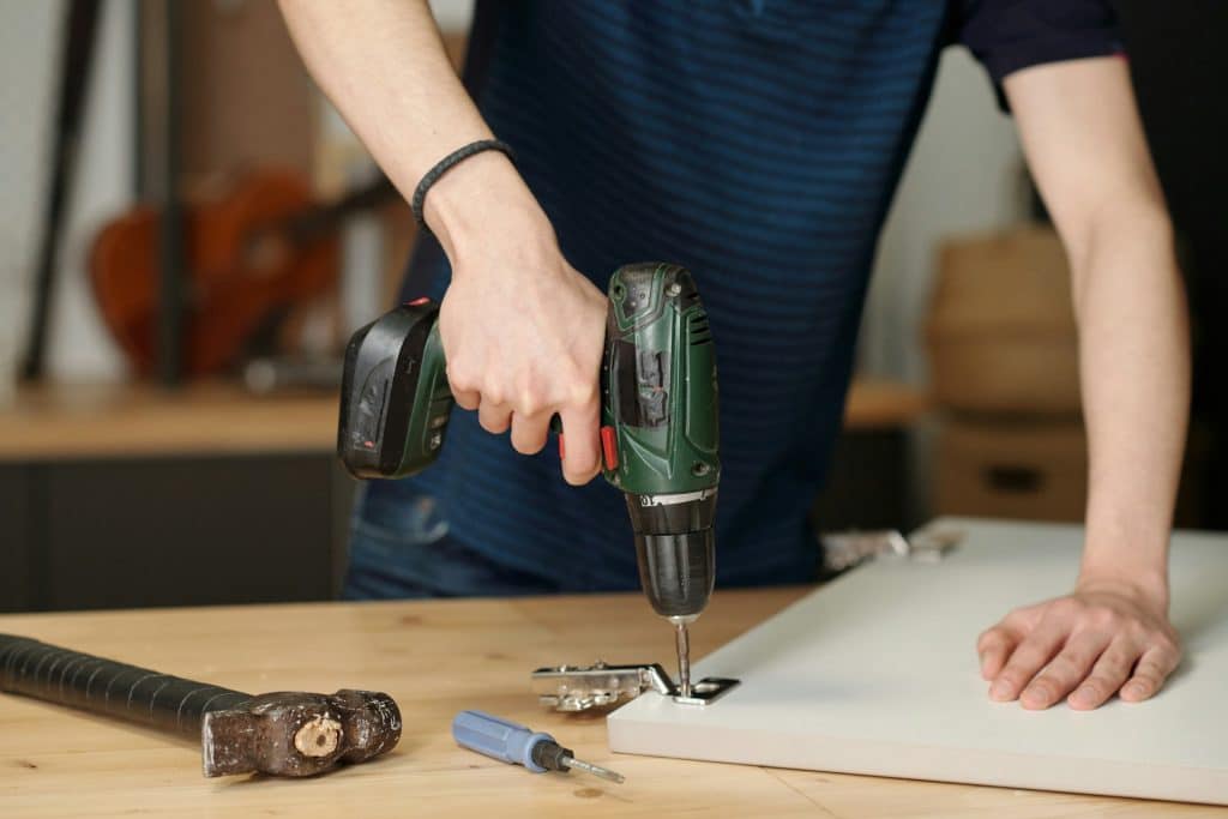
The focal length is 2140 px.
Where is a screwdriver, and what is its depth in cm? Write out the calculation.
Position in the image: (519, 746)
Edges: (452, 722), (621, 780)
Span in the image = √((621 - 452)² + (780 - 722)²) = 179 px
True span ≈ 8.6 cm
Depth = focal length × true span / span in the image = 2140 × 8.6 / 179 = 102.8 cm
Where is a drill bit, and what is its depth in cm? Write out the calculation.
Position in the image: (682, 657)
Edges: (680, 620), (685, 696)
Span in the image = √((685 - 680)² + (696 - 620)²) = 76 px
True span ≈ 3.8 cm
Depth = focal length × true span / span in the image = 2140 × 3.8 / 76 = 107.0 cm
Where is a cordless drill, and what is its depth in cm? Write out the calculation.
Position in the image: (631, 421)
Edges: (348, 355), (720, 465)
Span in the image = √((720 - 348)² + (465 - 355)²) = 388 px
True span ≈ 19.1 cm
Depth = focal length × true span / span in the image = 2140 × 19.1 / 388 = 105.3 cm
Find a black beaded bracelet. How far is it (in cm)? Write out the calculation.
Position in the image: (447, 167)
Edges: (410, 206), (497, 139)
Span in the image = √((497 - 410)² + (206 - 139)²) = 110 px
True span ≈ 5.6 cm
Depth = focal length × true span / span in the image = 2140 × 5.6 / 110 = 108.9 cm
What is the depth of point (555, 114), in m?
1.372
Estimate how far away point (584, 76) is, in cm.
135.1
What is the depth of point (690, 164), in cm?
138.8
